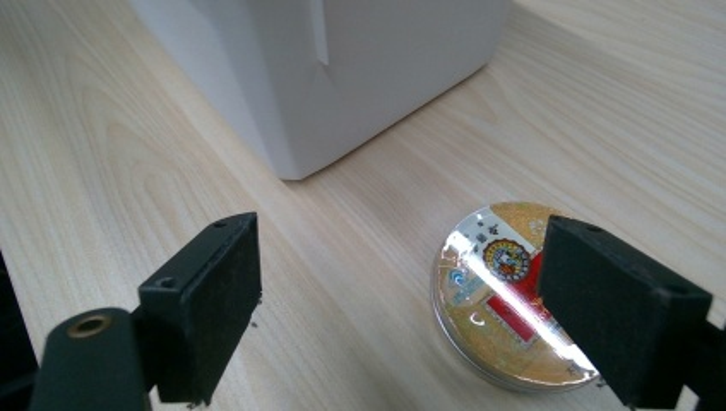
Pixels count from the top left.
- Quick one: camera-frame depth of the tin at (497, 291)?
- Around 135 millimeters.
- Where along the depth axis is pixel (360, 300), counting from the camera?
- Around 158 millimeters.
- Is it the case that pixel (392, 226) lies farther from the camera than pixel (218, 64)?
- Yes.
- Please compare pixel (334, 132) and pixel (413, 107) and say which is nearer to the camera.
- Pixel (334, 132).
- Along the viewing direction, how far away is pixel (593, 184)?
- Around 186 millimeters.
